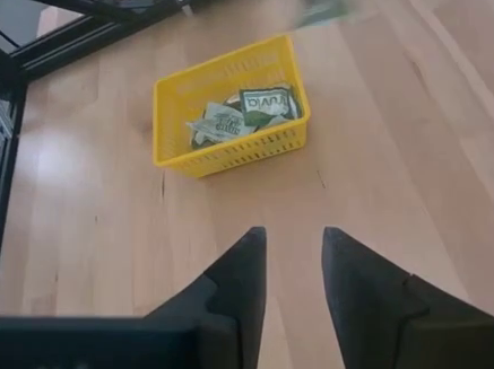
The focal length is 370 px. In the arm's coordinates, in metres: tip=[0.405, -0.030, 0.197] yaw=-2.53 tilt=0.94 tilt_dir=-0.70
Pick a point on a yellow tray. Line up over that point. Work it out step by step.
Yellow tray: pixel (259, 67)
Going straight down, the gripper lands at: (358, 347)
Gap right in the picture ≈ -0.062 m
Gap up in the picture ≈ 0.273 m
Picture right, in the arm's axes = (cos(yaw), sin(yaw)) = (cos(-2.53), sin(-2.53)) = (-0.819, -0.574)
Picture up, in the arm's axes = (-sin(yaw), cos(yaw)) = (0.574, -0.819)
Move = gap right · picture right + gap up · picture up = -0.062 · (-0.819, -0.574) + 0.273 · (0.574, -0.819) = (0.207, -0.188) m
New position = tip + move = (0.405, -0.030) + (0.207, -0.188) = (0.612, -0.218) m
Length of the move = √(0.207² + (-0.188)²) = 0.280 m
Lined up before moving (within 0.02 m)? 0.280 ≥ 0.02, so no
